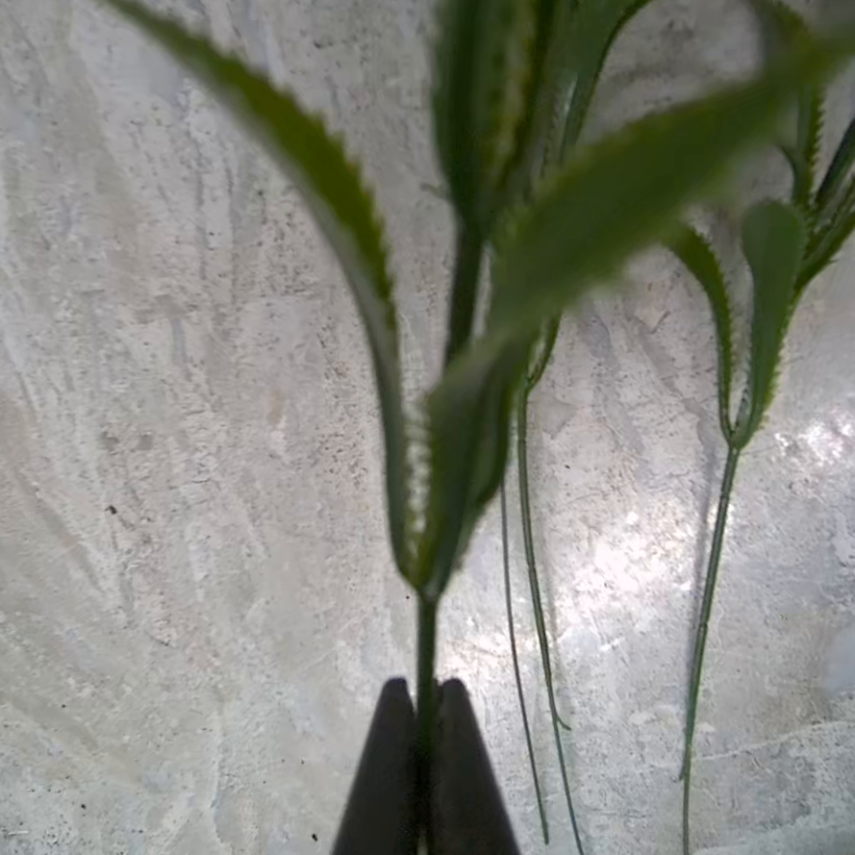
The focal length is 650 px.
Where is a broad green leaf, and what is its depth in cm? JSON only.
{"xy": [773, 222], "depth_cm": 13.2}
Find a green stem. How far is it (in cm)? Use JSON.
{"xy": [562, 779], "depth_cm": 18.2}
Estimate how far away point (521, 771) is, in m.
0.18
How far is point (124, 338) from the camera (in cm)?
19.4
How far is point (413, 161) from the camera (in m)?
0.16
